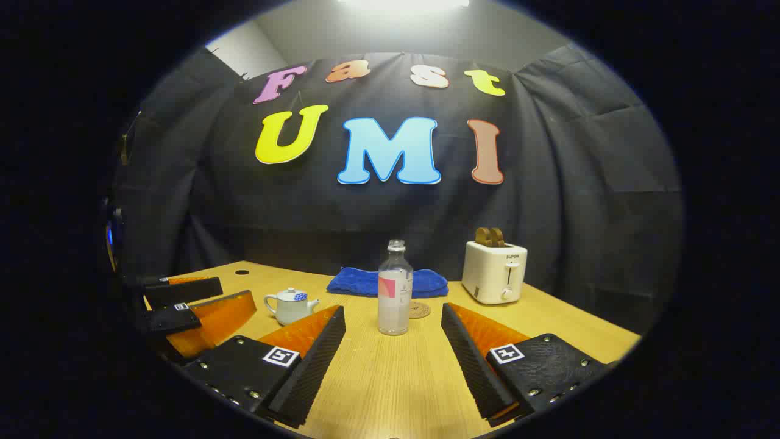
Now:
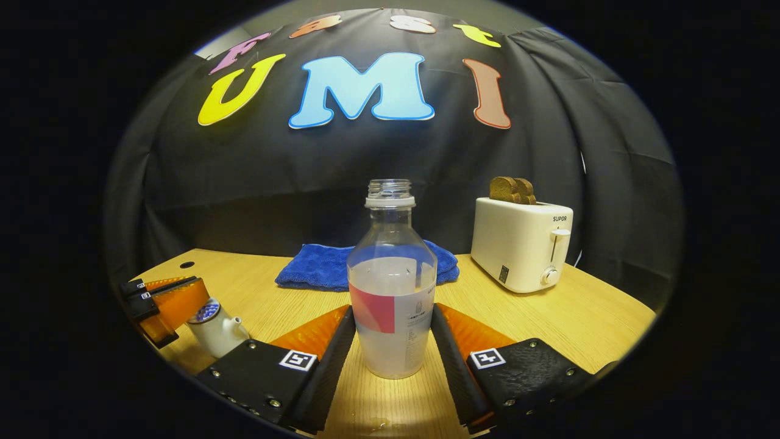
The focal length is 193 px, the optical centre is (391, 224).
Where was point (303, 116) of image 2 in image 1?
[348, 173]
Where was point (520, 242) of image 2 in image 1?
[485, 271]
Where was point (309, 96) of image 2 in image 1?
[351, 156]
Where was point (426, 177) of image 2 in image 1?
[434, 226]
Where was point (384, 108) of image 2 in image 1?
[406, 174]
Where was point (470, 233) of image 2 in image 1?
[462, 265]
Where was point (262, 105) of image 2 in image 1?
[313, 154]
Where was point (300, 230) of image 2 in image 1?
[341, 256]
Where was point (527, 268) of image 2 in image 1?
[490, 288]
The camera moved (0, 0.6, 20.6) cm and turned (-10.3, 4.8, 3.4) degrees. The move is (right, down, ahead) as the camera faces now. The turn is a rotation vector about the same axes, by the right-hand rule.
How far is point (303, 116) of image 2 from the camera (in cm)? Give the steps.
Same point in image 1: (348, 173)
Lens distortion: too large to triangulate
Depth ~ 36.5 cm
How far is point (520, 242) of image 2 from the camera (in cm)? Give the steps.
Same point in image 1: (485, 271)
Lens distortion: too large to triangulate
Depth ~ 25.1 cm
